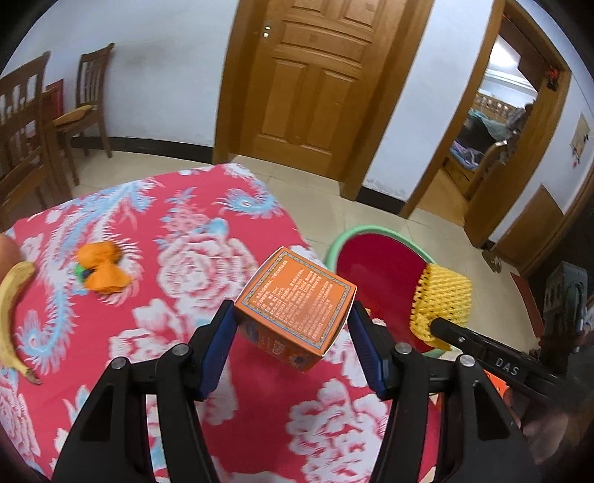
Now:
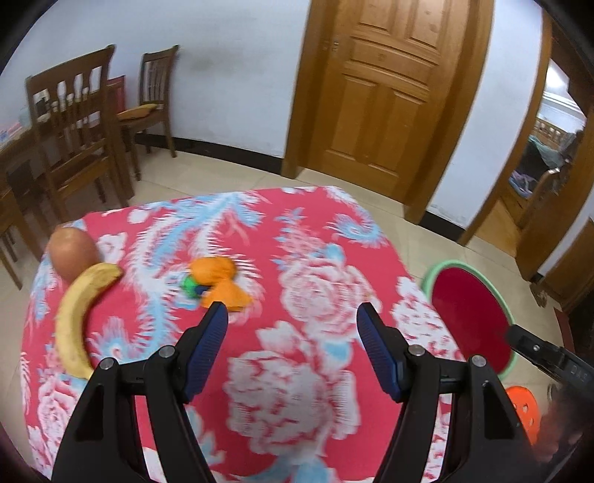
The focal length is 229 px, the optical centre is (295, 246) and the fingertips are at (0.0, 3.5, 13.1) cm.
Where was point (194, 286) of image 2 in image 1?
[82, 271]
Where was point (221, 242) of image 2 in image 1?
[113, 229]
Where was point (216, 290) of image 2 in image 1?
[98, 272]
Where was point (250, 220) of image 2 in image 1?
[141, 206]
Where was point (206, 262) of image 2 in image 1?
[90, 247]
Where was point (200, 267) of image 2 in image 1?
[85, 252]
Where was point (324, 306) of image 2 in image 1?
[199, 281]
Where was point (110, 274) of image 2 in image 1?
[26, 271]
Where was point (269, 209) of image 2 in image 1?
[162, 192]
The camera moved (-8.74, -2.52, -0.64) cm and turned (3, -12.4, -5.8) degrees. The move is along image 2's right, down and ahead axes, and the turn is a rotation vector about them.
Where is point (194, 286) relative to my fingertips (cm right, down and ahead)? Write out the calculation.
Same point in image 1: (82, 271)
Lens distortion: too large to triangulate
Estimated depth: about 21.4 cm
Right of the camera: about -10.2 cm
Down from the camera: about 4.0 cm
Offset = (right, down, depth) - fingertips = (-10.2, 4.0, 21.4) - (0.0, 3.5, 13.1) = (-10.2, 0.5, 8.3) cm
Between the fingers? no
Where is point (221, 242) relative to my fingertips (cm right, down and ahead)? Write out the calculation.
Same point in image 1: (113, 229)
Lens distortion: too large to triangulate
Estimated depth: about 28.9 cm
Right of the camera: about -9.7 cm
Down from the camera: about -0.5 cm
Offset = (right, down, depth) - fingertips = (-9.7, -0.5, 28.9) - (0.0, 3.5, 13.1) = (-9.7, -4.0, 15.8) cm
Between the fingers? no
